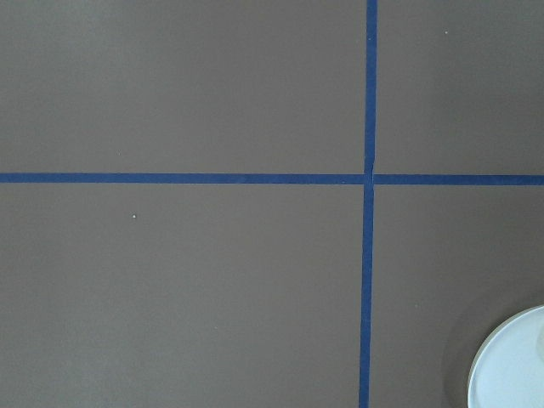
(1) Depth estimate for pixel x=456, y=324, please. Don't use digits.
Solution: Forty centimetres
(2) What is the depth value of pixel x=12, y=88? Don't use digits.
Solution: Thirty-nine centimetres
(3) Along the viewing direction, how far away is pixel x=60, y=34? Don't use digits.
Solution: Thirty-nine centimetres
